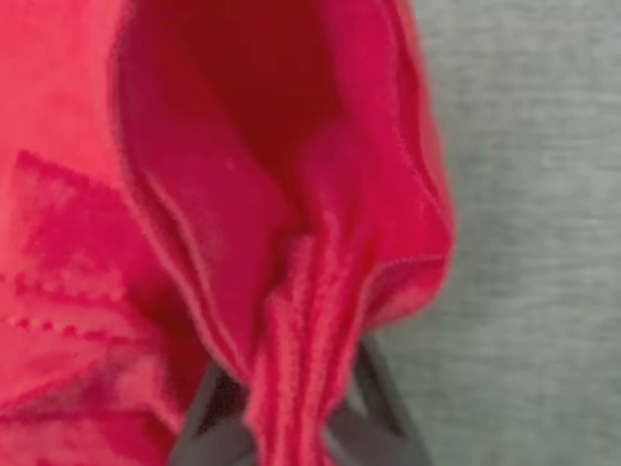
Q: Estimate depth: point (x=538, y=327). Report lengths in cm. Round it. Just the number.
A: 13
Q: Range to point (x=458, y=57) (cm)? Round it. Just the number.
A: 14
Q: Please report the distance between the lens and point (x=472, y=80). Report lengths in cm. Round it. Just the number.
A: 13
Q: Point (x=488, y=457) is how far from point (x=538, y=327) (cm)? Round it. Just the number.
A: 2
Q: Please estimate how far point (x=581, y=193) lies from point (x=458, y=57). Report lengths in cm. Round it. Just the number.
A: 3
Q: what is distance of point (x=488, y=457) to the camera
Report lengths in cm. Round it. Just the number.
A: 12
